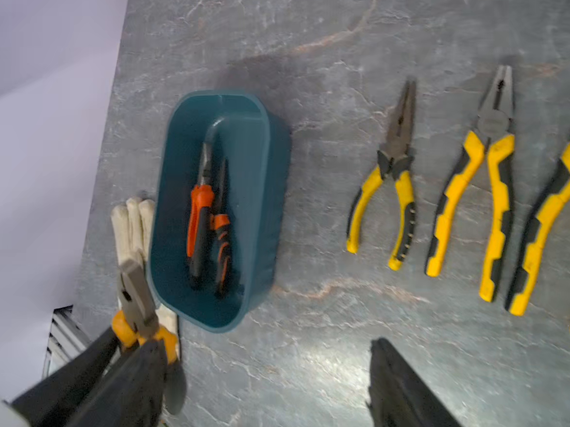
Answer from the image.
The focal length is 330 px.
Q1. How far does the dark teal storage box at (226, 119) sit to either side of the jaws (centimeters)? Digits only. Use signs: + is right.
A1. -5.1

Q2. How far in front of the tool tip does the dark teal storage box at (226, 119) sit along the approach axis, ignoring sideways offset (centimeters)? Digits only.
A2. 36.2

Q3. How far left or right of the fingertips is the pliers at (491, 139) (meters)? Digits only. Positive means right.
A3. +0.185

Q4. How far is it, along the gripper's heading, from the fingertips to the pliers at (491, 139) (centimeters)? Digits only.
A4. 19.0

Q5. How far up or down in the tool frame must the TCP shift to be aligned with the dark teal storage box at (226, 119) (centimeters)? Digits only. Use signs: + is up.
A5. -4.6

